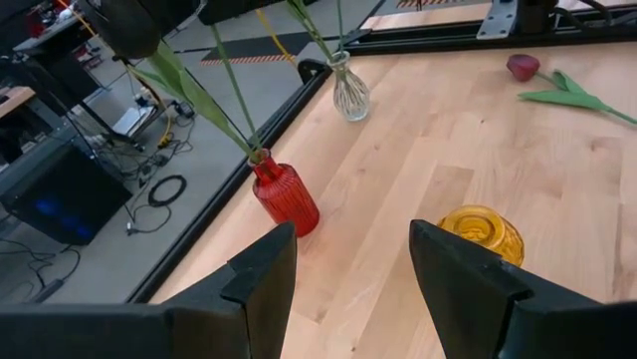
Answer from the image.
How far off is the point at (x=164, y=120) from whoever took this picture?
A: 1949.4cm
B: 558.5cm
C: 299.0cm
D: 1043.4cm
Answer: C
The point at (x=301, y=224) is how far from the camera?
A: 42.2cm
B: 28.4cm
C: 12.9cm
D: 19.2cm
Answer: A
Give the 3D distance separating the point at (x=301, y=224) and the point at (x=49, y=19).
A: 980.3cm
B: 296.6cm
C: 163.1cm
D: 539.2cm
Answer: B
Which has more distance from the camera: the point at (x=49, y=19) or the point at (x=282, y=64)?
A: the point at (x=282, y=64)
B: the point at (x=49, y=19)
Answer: A
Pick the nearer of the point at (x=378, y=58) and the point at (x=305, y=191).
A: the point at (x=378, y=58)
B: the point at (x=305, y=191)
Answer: B
